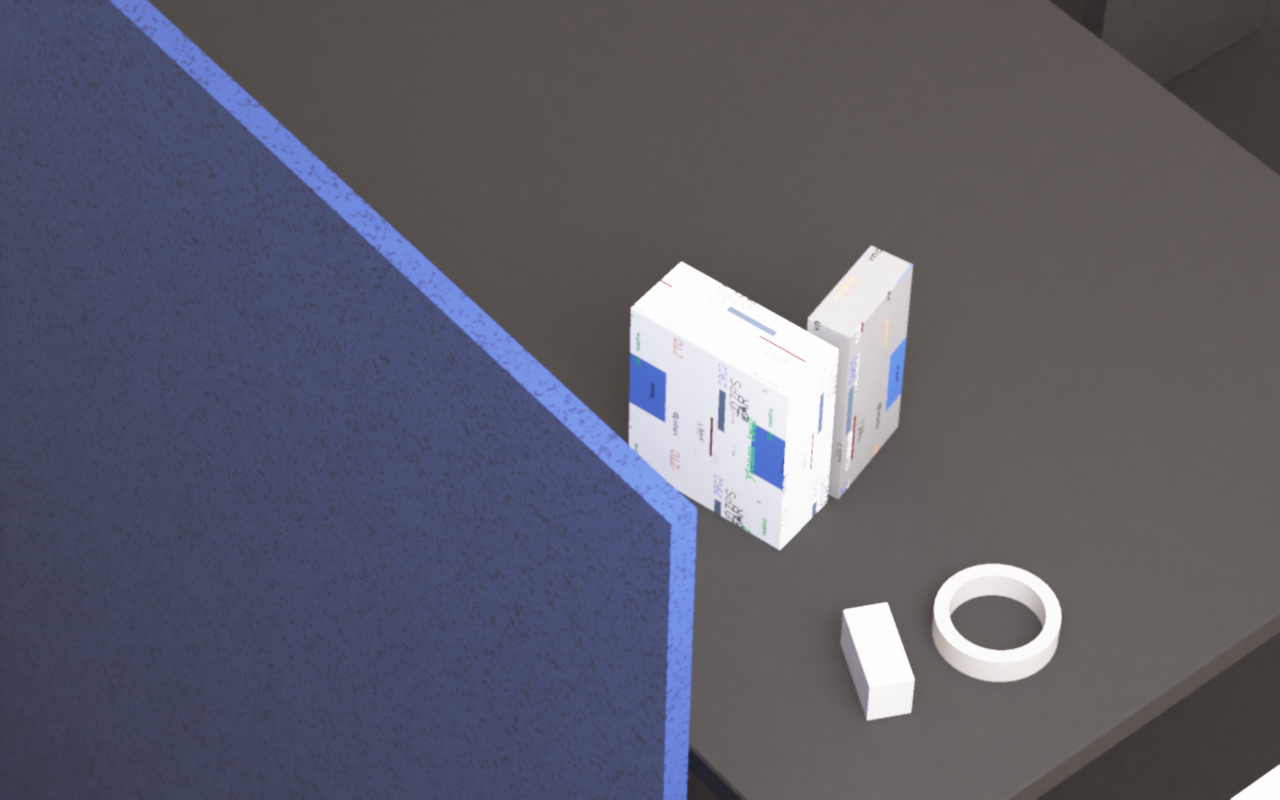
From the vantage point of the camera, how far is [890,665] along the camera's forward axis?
2921 millimetres

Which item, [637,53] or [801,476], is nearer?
[801,476]

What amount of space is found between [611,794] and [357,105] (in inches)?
39.35

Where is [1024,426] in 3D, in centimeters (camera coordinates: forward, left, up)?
(314.6, -31.4, -2.2)

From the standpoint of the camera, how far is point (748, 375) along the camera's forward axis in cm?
293.7

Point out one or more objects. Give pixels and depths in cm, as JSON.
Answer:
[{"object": "box", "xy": [865, 359], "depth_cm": 300.2}]

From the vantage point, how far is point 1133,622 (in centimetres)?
300.7

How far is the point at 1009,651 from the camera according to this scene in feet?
9.694

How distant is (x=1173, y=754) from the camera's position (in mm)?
4094

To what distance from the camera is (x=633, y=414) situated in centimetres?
306.9

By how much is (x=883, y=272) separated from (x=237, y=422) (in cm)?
53.3

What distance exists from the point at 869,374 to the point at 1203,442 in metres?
0.305

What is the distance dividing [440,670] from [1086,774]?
150.4 cm

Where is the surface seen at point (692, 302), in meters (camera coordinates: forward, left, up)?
(2.986, -0.041, 0.076)

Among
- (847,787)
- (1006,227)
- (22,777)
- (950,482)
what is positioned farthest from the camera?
(22,777)

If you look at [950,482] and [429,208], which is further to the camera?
[429,208]

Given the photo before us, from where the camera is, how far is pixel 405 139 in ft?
11.048

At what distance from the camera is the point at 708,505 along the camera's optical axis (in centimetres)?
307.8
